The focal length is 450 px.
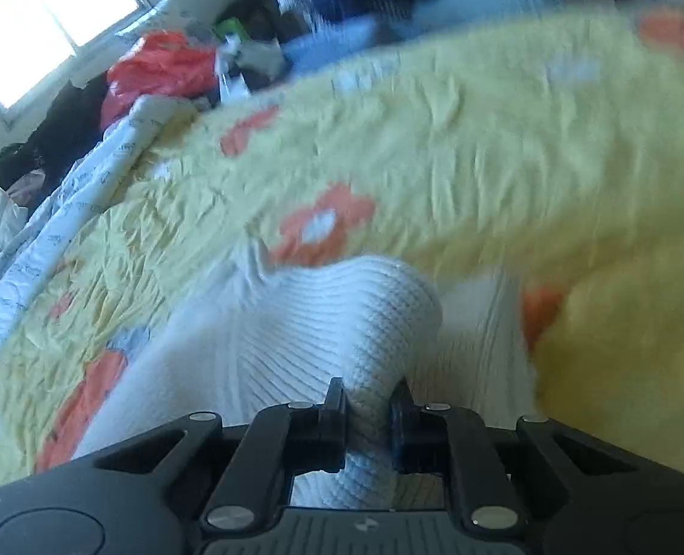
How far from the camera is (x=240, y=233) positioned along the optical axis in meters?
0.422

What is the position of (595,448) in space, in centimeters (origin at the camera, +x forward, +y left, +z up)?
(7.1, -4.8, -3.3)

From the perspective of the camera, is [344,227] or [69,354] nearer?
[344,227]

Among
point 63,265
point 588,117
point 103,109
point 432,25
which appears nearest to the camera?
point 588,117

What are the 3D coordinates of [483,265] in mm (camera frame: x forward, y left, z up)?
(257, -84, 7)

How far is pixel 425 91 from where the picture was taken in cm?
43.4

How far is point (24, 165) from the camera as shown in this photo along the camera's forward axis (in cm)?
97.4

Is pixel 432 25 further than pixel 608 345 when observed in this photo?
Yes

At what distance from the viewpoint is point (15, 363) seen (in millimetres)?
520

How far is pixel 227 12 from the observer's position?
91.47 inches

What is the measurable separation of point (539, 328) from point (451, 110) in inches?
10.02

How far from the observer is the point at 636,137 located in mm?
254

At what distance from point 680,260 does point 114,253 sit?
1.985ft

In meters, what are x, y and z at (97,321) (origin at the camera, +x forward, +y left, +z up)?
(0.456, 0.279, -0.048)

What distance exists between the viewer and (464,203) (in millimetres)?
302

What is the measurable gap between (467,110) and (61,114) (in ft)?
3.743

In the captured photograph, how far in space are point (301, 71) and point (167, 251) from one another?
21.15 inches

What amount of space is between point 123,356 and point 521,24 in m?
0.584

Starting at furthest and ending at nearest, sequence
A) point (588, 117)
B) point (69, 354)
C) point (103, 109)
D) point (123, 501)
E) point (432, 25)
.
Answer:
point (432, 25) → point (103, 109) → point (69, 354) → point (588, 117) → point (123, 501)

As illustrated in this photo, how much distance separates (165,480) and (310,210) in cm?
33.7

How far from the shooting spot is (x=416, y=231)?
0.306 meters

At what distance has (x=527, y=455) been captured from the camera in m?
0.075

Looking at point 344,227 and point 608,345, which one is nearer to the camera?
point 608,345
